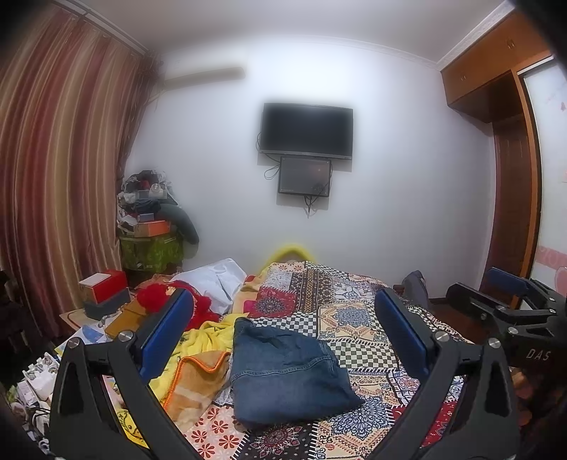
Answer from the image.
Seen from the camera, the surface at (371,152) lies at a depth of 5.4 ft.
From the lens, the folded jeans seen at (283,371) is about 1.3 ft away.
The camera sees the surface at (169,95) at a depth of 5.6 ft.
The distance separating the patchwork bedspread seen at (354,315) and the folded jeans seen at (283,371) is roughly 1.2 ft.
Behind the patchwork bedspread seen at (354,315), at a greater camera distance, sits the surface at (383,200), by 3.4 ft.
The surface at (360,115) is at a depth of 5.3 ft.
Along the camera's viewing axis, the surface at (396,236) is 5.7 ft out.
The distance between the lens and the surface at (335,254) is 5.9 ft.
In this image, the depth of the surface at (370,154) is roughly 5.4 ft.
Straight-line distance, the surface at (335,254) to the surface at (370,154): 3.0 ft.
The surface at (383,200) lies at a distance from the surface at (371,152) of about 1.4 ft.
